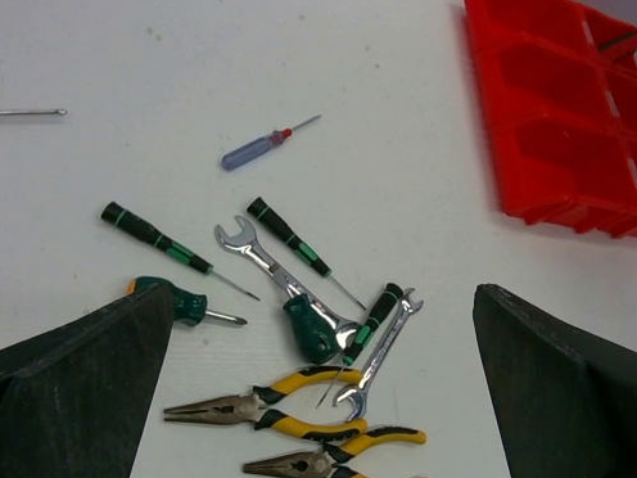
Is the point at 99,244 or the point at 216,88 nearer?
the point at 99,244

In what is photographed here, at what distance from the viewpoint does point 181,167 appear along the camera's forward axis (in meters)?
0.465

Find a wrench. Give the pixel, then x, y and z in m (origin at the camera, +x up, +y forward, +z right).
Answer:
[375, 355], at (-0.108, 0.463, 0.053)

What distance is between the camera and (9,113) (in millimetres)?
422

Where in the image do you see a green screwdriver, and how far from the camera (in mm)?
(310,323), 426 mm

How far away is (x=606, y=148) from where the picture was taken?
0.641 m

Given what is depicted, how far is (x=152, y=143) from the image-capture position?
1.522 feet

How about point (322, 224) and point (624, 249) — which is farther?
point (624, 249)

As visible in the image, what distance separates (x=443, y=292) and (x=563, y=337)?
1.440 ft

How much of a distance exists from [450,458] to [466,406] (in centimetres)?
5.3

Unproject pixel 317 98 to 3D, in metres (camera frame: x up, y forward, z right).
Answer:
(0.158, 0.563, 0.000)

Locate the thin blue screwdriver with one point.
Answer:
(262, 147)

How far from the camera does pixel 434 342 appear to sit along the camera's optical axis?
498 mm

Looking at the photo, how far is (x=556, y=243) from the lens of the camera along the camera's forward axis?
2.051 ft

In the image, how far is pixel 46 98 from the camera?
442 mm

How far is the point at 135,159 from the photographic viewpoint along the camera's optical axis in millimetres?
451

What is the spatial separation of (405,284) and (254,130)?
0.219 m

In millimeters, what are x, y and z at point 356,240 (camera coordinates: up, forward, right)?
(-2, 507, 39)

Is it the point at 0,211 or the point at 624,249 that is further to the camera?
the point at 624,249

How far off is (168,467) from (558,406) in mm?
345

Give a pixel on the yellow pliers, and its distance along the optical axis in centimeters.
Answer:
(288, 425), 40.1 centimeters
